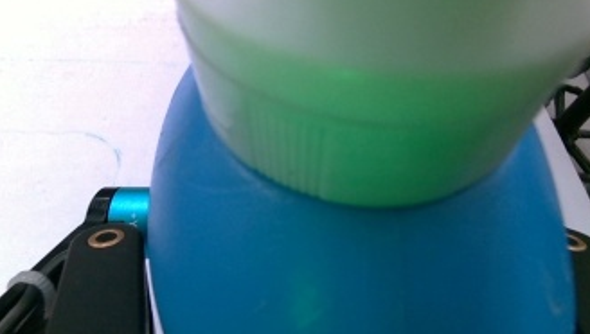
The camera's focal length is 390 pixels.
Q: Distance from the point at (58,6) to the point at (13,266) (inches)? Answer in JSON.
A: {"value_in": 9.7}
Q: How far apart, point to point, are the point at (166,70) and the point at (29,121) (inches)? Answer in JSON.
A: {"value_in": 4.0}
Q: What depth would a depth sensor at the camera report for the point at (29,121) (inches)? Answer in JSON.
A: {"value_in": 10.4}
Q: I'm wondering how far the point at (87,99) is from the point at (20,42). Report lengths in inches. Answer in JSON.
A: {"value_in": 3.8}
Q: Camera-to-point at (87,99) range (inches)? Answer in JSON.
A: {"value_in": 11.0}
